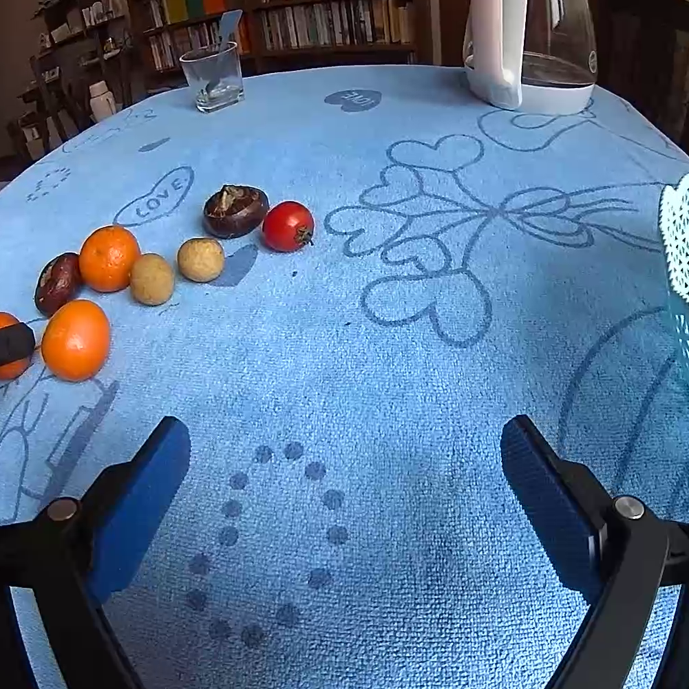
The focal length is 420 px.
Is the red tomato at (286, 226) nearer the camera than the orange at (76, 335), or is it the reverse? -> The orange
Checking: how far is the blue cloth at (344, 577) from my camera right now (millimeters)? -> 112 millimeters
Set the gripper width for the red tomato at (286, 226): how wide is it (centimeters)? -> 2.9 centimeters
